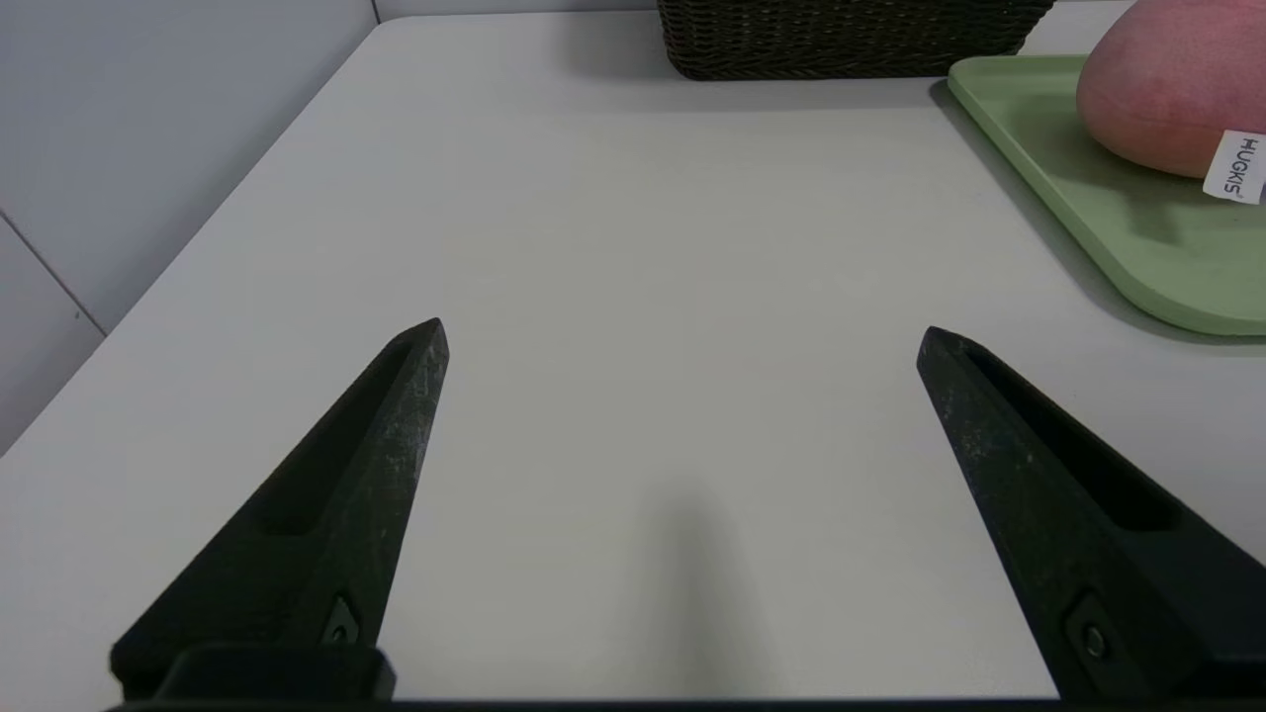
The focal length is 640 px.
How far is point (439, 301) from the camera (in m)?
0.277
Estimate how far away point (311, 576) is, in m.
0.068
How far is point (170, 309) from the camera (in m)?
0.279
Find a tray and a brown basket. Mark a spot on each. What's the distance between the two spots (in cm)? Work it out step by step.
Tray: at (1171, 240), depth ≈ 28.8 cm
Brown basket: at (732, 38), depth ≈ 41.6 cm
Offset across the image ≈ 23.9 cm
Depth offset = 41.6 - 28.8 = 12.8 cm
Distance = √(offset across the image² + depth offset²) = √(23.9² + 12.8²) = 27.1 cm
